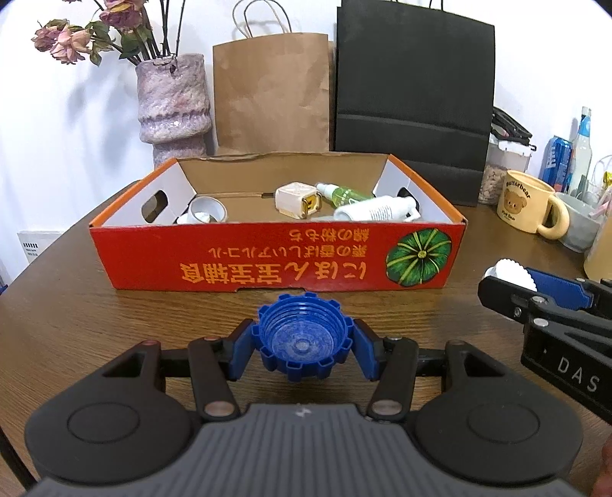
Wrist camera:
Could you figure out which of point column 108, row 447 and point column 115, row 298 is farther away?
point column 115, row 298
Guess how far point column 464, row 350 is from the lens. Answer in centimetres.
8.7
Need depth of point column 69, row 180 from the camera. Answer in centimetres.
57.9
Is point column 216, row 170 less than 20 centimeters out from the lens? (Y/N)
N
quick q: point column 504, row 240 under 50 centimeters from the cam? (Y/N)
Y
